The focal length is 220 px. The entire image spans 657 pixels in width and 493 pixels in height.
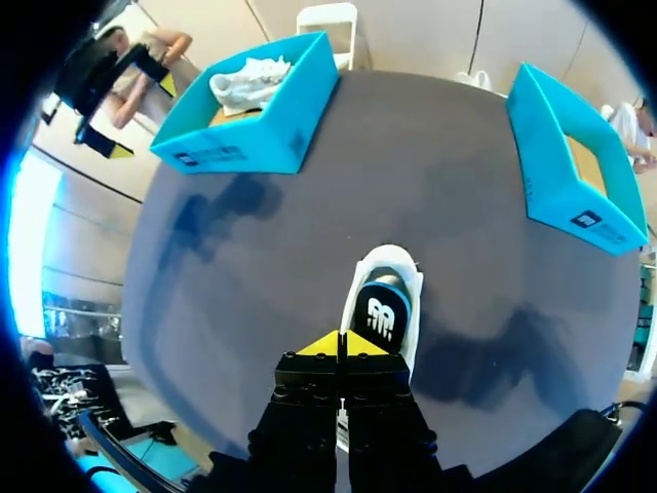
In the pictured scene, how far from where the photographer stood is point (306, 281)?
12.36 inches

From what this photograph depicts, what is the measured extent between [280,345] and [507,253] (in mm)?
380

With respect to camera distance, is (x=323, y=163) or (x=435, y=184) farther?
(x=323, y=163)

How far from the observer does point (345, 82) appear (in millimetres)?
388

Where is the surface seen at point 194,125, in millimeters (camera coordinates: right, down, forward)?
(-405, -345, 409)

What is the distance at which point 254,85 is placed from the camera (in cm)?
33.4

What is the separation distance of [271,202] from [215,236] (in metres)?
0.14

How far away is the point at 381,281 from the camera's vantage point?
19.4 cm

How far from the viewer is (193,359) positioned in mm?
326

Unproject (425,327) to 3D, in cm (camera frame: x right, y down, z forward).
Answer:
(11.4, 10.3, 27.1)

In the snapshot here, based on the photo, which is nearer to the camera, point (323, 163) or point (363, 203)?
point (363, 203)

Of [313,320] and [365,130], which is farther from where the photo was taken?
[365,130]

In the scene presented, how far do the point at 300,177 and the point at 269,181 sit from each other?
61 mm

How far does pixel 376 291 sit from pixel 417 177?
0.21 m

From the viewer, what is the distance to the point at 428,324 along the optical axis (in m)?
0.27

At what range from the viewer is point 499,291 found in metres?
0.26

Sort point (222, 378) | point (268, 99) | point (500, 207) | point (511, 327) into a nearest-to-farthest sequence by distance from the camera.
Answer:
point (511, 327)
point (500, 207)
point (222, 378)
point (268, 99)

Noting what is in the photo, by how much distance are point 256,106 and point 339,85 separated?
201 millimetres

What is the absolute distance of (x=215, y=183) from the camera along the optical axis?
1.294 feet

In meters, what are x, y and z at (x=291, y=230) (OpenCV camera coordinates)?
(-0.082, -0.035, 0.334)

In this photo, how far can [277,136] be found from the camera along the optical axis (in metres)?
0.26

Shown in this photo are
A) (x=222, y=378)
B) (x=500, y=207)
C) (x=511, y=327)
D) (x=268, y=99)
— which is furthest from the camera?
(x=268, y=99)

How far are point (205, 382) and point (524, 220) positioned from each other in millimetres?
662
